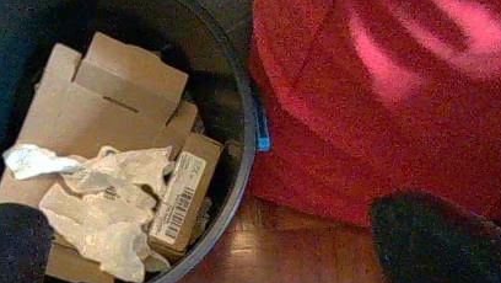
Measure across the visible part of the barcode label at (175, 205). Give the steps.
True size ≈ 9.7 cm
Endpoints: (161, 240), (195, 157)
Size in pixels = √((195 − 161)² + (240 − 157)²) = 90 px
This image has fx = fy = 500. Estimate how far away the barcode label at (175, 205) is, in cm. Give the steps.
Distance from the camera = focal length × true size / size in pixels = 500 × 9.7 / 90 = 53.9 cm
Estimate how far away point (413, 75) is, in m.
0.30
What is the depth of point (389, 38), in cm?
29.0
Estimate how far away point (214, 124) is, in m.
0.54
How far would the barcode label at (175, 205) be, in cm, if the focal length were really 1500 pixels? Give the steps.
Distance from the camera = focal length × true size / size in pixels = 1500 × 9.7 / 90 = 161.7 cm
